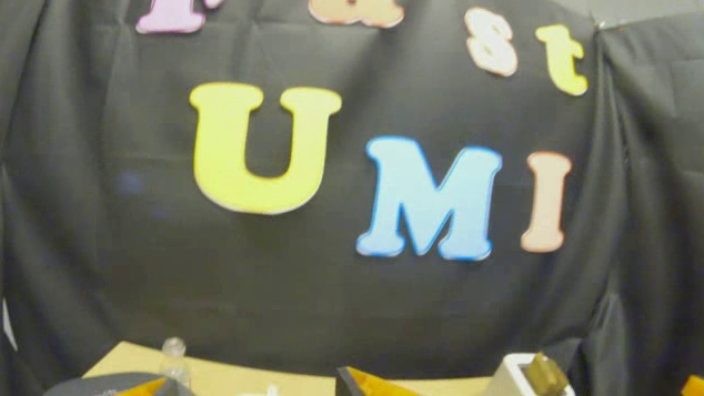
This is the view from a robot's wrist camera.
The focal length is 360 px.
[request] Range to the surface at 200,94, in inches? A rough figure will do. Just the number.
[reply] 30
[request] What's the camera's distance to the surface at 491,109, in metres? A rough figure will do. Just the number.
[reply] 0.93
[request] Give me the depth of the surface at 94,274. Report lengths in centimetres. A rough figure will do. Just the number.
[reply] 72
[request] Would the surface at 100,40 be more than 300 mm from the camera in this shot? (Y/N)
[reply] Y
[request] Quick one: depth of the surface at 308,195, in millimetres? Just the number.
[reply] 827
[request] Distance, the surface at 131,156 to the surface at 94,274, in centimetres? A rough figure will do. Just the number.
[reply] 37
